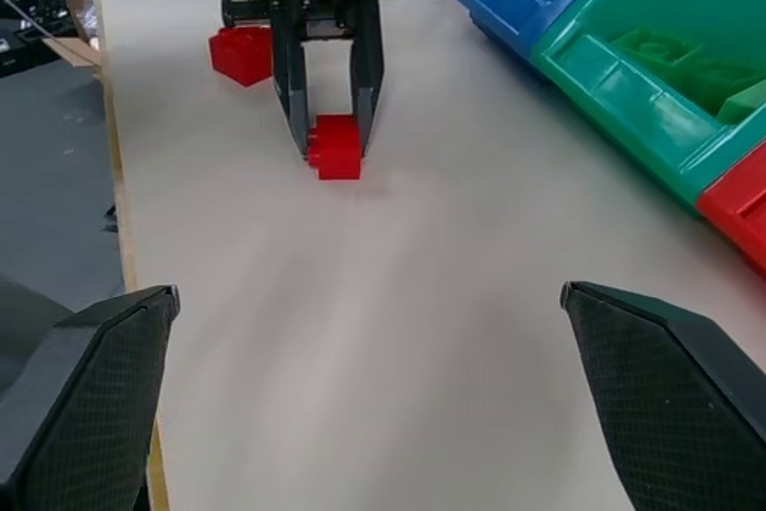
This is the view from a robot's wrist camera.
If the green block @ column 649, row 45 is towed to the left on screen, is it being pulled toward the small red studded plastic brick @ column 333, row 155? yes
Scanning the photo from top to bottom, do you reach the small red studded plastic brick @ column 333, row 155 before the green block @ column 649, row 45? no
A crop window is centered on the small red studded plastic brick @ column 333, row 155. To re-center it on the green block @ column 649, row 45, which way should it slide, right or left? right
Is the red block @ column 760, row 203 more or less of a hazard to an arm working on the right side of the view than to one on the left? more
